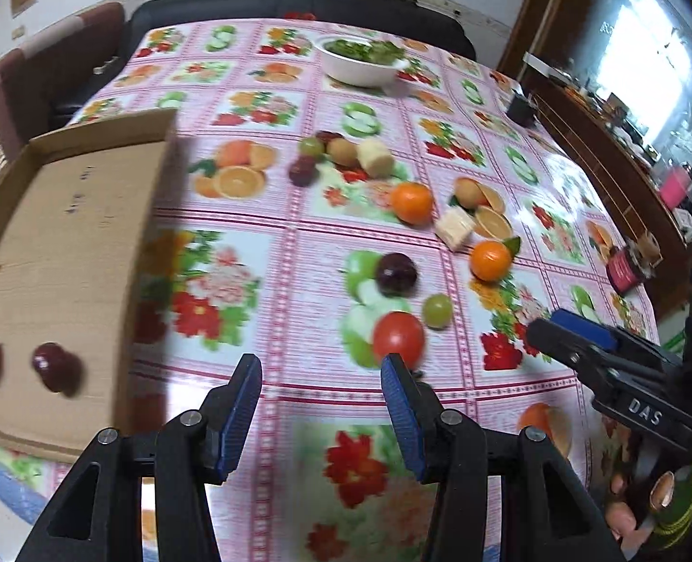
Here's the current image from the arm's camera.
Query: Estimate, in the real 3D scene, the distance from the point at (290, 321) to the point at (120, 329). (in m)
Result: About 0.099 metres apart.
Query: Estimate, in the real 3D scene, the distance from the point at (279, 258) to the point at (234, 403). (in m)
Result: About 0.130 metres apart.
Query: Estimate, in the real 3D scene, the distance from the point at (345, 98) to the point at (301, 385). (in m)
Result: About 0.355 metres apart.
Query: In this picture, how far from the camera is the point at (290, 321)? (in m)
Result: Looks like 0.177 metres.
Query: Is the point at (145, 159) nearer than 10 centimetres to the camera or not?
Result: no
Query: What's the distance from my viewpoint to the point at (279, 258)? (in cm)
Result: The depth is 20.0 centimetres.
